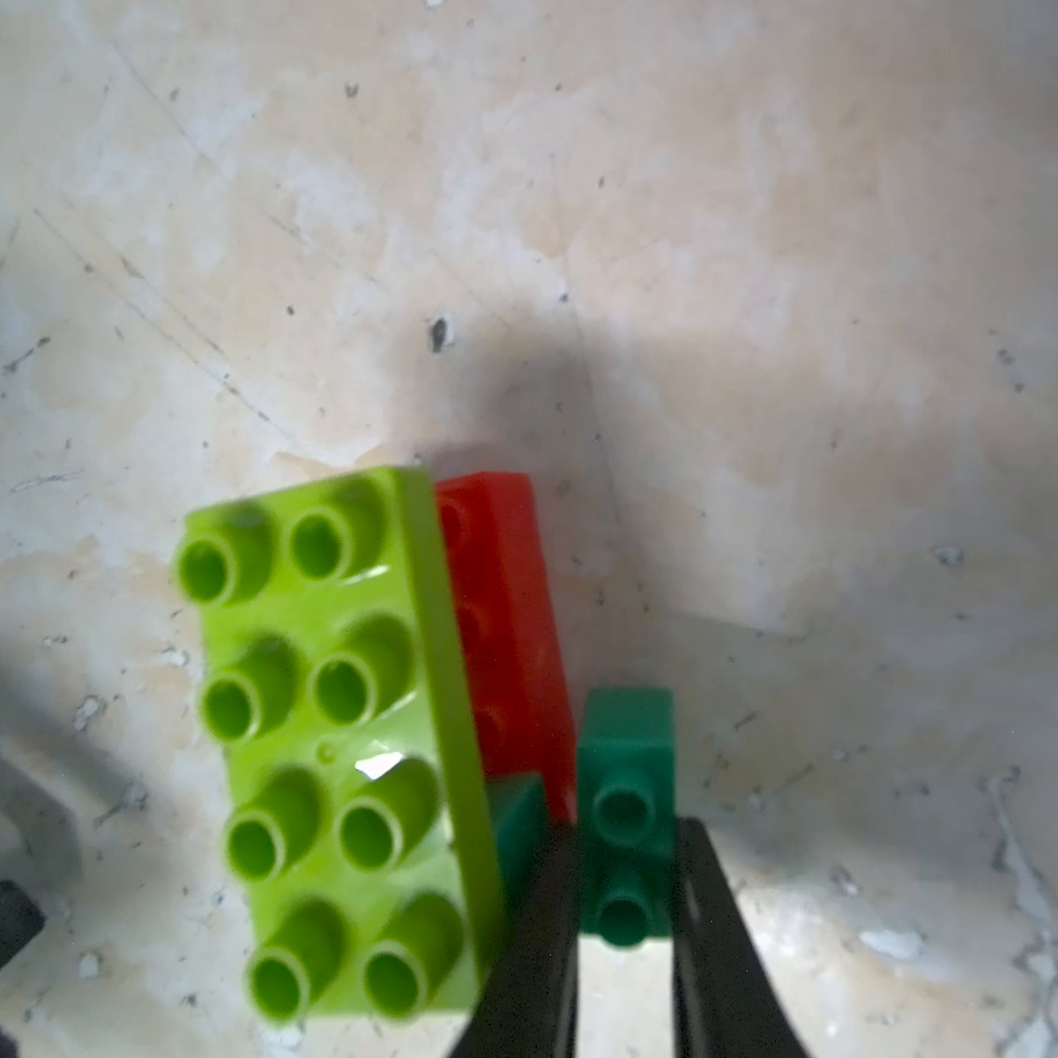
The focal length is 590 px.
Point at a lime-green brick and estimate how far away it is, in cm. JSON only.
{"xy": [333, 703], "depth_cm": 6.9}
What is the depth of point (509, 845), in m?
0.084
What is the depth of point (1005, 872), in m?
0.103
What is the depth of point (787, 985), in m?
0.111
